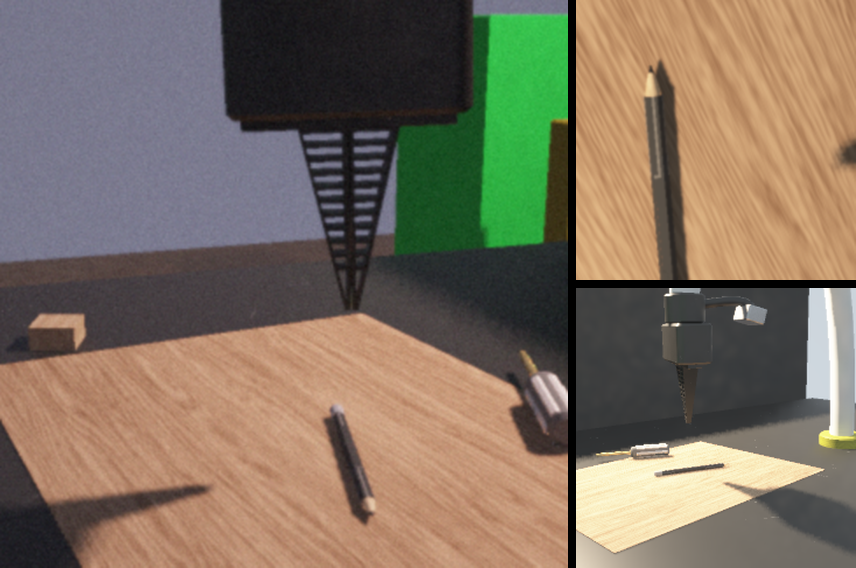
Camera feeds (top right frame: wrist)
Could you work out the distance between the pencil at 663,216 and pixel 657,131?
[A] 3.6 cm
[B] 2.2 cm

A

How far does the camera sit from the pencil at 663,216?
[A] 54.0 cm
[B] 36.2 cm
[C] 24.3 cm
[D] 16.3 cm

C

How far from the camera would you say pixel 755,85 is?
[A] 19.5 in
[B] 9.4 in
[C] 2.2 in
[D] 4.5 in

B

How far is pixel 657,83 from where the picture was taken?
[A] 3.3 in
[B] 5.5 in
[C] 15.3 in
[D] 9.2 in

D

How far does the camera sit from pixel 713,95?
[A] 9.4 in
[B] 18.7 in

A

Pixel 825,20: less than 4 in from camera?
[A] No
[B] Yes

A

